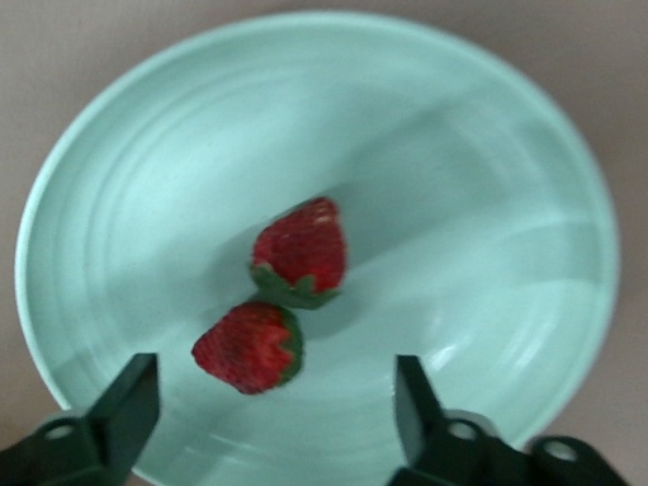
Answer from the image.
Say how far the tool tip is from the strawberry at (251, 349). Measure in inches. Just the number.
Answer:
0.5
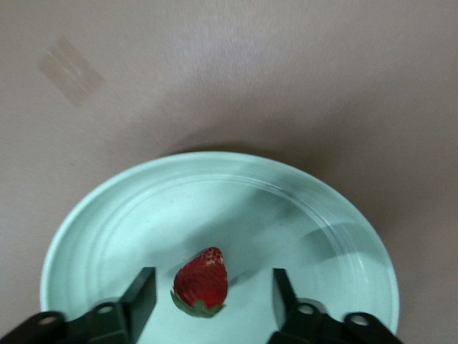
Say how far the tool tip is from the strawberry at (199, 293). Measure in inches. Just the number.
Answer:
0.8
